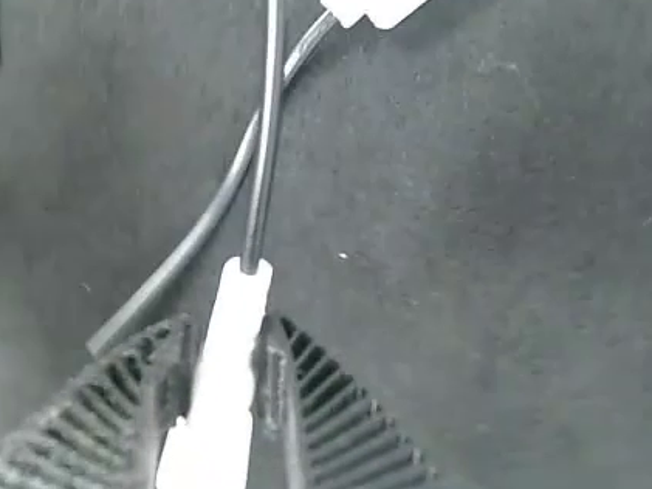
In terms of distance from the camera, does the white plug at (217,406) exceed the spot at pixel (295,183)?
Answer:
No
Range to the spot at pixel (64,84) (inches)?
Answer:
8.7 inches
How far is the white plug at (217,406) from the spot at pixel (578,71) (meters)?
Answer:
0.148 meters
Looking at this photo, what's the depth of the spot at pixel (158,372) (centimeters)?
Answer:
11.2 centimeters
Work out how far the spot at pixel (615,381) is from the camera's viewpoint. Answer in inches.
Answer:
8.8 inches
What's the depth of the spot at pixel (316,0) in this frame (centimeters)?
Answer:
21.2 centimeters
